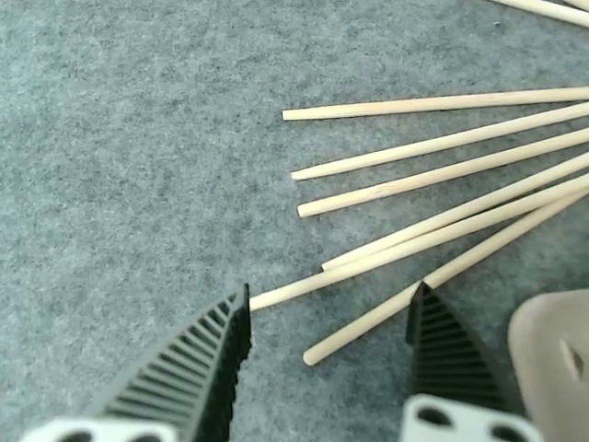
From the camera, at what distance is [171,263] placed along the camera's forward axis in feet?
0.51

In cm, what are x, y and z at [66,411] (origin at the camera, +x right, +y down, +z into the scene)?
(-7.4, 6.5, 14.1)

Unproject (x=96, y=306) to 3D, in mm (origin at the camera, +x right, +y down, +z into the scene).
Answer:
(-68, 32, 152)

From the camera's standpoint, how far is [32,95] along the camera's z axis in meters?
0.17

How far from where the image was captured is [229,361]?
101 millimetres

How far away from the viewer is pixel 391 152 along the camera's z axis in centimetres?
16.3

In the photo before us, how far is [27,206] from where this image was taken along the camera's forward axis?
0.16 meters

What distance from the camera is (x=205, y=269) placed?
0.15 metres

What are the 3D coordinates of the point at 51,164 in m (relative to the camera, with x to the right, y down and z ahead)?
(-0.093, -0.021, 0.167)

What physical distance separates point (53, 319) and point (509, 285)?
16.6 centimetres

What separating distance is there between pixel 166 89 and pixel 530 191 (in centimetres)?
15.1

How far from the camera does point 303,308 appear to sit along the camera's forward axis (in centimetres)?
15.1

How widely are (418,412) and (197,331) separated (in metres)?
0.06

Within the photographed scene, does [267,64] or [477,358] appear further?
[267,64]

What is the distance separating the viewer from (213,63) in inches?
6.96

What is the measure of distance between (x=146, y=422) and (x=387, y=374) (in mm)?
95

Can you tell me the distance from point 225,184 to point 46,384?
9.3 cm

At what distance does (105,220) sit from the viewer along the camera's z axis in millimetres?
161

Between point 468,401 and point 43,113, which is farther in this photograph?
point 43,113

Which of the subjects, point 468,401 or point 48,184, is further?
point 48,184

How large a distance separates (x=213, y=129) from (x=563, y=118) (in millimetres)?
140
